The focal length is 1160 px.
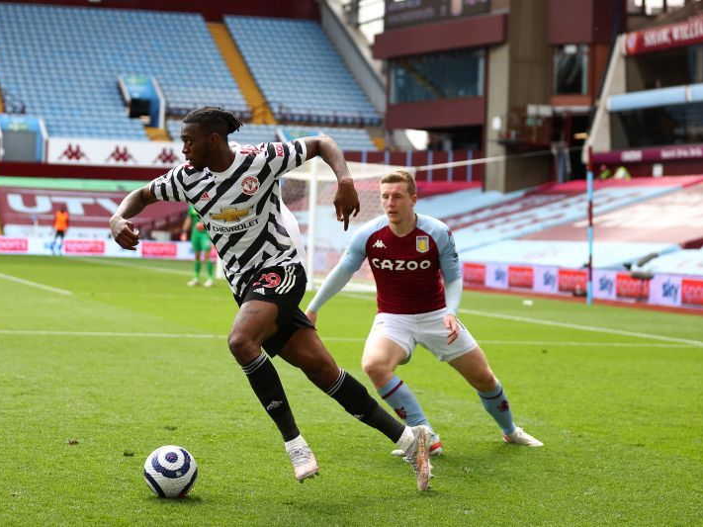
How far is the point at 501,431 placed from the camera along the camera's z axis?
791 centimetres

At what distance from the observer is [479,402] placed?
9.58 m

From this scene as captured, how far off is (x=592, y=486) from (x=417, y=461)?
1005mm

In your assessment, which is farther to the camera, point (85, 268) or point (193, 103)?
point (193, 103)

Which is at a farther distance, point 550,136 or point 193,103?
point 193,103

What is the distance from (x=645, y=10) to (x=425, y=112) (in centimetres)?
939

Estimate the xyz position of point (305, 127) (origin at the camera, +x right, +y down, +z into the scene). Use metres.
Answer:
(-2.11, -6.20, 52.79)

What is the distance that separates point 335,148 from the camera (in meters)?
6.01

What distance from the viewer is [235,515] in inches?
211

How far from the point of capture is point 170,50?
56021 mm

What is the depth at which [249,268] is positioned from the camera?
6123mm

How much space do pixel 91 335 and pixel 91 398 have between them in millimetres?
5233

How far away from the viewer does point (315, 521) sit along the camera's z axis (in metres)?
5.32

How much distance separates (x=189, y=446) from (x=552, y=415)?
3182mm

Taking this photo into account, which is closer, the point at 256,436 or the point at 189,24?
the point at 256,436

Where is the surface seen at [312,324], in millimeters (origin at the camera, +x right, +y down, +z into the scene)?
(-210, 334, 6338)

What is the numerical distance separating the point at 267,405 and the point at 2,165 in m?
42.3

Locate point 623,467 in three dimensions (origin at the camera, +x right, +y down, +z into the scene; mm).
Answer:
(1609, 1206, 6903)

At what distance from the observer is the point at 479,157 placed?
1747 inches

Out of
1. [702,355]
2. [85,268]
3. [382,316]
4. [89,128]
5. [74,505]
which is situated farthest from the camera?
[89,128]

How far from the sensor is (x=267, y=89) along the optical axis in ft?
180

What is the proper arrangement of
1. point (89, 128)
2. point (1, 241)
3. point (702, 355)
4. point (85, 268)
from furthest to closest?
point (89, 128) > point (1, 241) > point (85, 268) > point (702, 355)

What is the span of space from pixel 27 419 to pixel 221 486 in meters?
2.30
